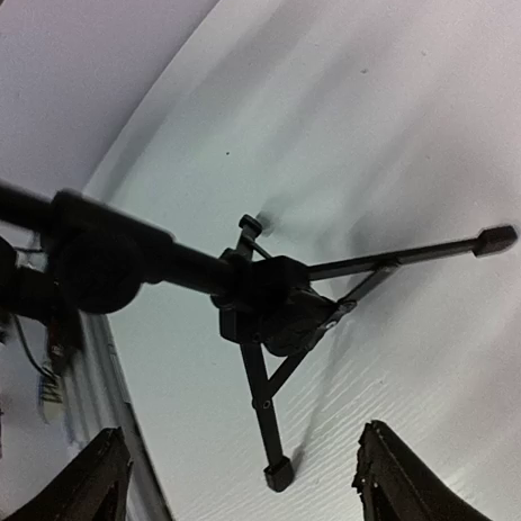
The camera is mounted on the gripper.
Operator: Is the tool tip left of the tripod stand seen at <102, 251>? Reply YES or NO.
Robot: NO
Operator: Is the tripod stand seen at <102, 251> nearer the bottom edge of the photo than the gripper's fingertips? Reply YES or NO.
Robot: NO
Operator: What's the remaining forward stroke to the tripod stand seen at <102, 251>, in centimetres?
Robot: 2.3 centimetres
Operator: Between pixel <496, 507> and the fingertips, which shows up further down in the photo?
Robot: pixel <496, 507>
